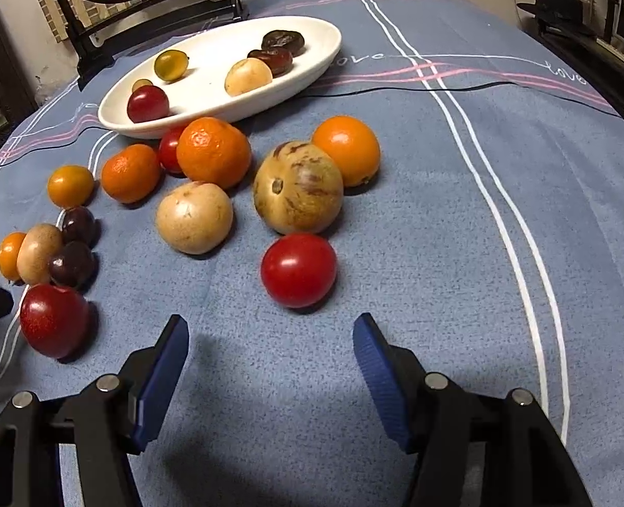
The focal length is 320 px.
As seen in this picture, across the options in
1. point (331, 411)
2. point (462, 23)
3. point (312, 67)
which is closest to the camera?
point (331, 411)

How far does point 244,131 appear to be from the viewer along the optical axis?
21.9cm

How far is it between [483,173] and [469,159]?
0.045 ft

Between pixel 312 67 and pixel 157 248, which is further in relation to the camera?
pixel 312 67

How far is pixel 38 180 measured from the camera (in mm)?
250

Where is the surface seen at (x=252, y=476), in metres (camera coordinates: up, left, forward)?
(-0.081, 0.018, 0.092)

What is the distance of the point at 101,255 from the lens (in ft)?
0.55

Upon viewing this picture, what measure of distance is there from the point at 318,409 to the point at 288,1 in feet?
2.10

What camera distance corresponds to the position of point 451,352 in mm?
112

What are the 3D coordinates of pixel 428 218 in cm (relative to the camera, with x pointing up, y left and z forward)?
(1.7, -6.0, 15.2)

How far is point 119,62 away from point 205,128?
51.2 cm

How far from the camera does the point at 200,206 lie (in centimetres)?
14.5

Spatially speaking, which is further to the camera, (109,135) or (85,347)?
(109,135)

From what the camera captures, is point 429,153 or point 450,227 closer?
point 450,227

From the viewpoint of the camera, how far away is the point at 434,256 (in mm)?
139

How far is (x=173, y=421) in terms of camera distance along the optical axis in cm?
10.7

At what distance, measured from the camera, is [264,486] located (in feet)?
0.29

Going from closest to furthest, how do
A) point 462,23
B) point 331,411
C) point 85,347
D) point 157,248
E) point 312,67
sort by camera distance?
1. point 331,411
2. point 85,347
3. point 157,248
4. point 312,67
5. point 462,23

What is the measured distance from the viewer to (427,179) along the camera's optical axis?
0.17 metres

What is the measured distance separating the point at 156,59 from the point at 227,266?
0.29 metres

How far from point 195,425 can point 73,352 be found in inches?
3.44

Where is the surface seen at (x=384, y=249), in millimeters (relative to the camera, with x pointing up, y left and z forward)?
(2, -34, 146)

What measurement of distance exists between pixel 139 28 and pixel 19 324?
22.96 inches
